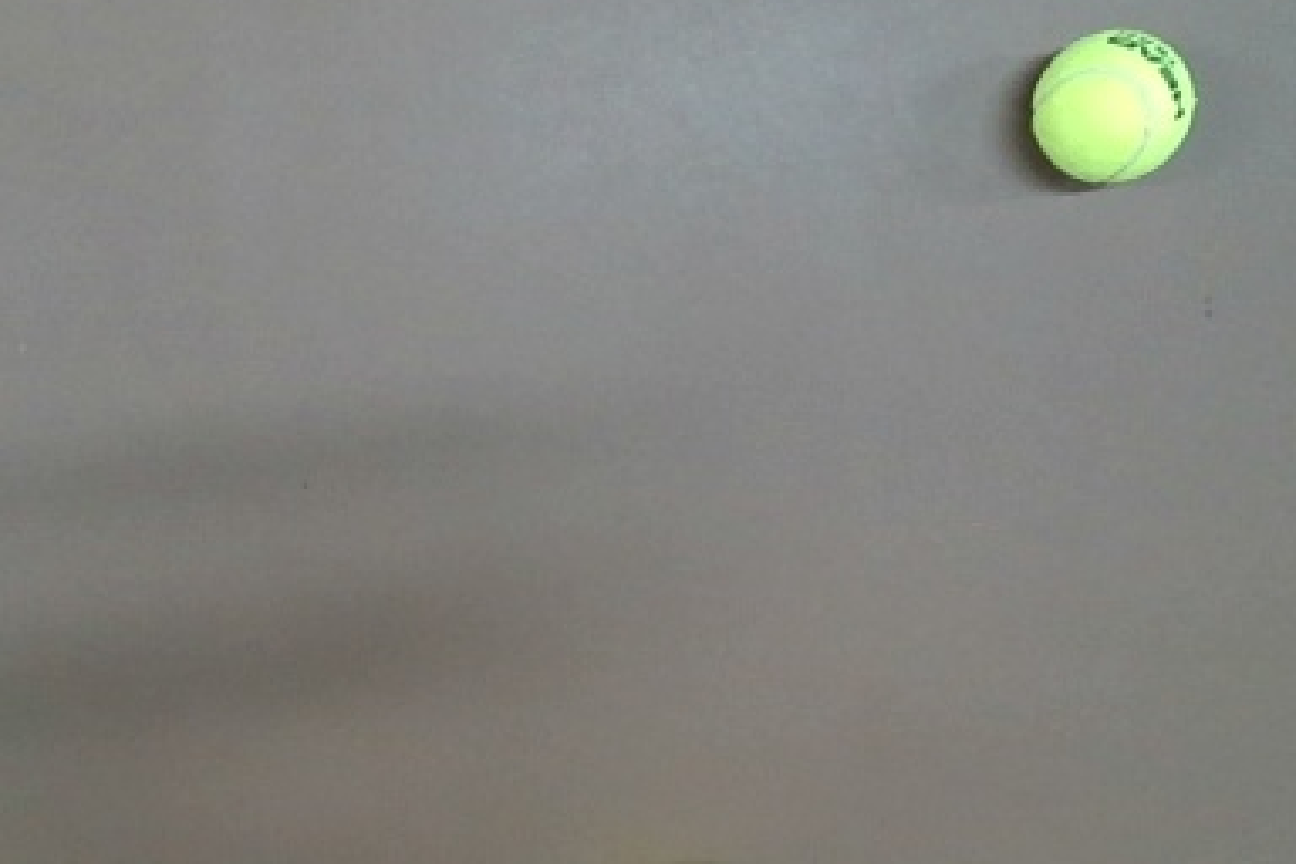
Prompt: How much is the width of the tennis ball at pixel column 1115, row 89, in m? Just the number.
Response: 0.066

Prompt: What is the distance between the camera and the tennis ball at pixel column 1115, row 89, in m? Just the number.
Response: 0.564

